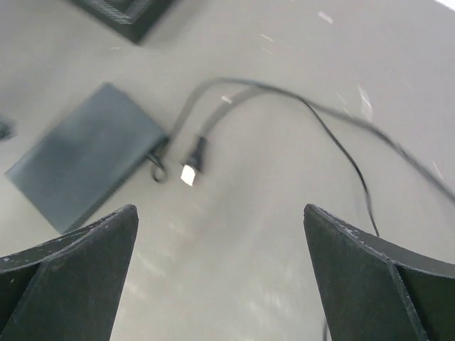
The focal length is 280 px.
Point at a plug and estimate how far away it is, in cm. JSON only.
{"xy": [193, 166], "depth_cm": 34.0}
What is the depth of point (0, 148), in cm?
34.4
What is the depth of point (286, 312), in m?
0.31
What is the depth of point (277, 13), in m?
0.39
